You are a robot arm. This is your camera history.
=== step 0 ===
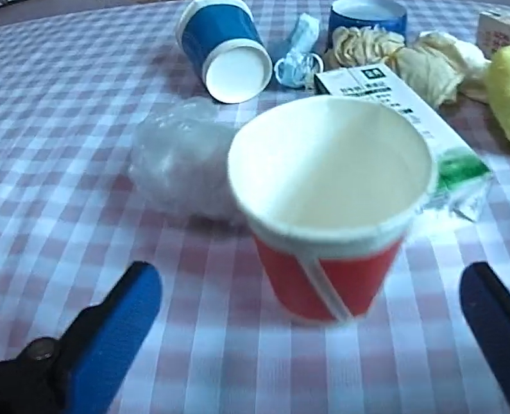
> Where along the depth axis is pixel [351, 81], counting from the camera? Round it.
0.24 meters
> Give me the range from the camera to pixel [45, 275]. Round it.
0.20 meters
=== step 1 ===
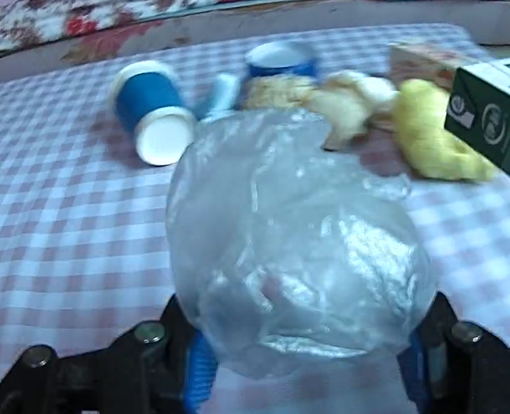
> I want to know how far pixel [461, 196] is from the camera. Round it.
0.26 meters
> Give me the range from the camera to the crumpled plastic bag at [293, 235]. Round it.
0.08 meters
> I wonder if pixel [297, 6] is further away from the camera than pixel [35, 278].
yes
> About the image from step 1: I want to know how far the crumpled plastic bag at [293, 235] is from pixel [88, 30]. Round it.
0.62 meters
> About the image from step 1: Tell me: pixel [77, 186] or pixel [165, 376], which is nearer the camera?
pixel [165, 376]
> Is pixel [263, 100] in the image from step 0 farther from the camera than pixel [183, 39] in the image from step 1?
no
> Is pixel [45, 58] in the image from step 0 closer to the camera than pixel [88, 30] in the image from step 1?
yes
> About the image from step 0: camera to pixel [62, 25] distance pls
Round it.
0.48 meters
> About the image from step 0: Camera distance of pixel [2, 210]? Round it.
0.23 meters
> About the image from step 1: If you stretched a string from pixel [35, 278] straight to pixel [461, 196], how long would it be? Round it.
0.32 meters
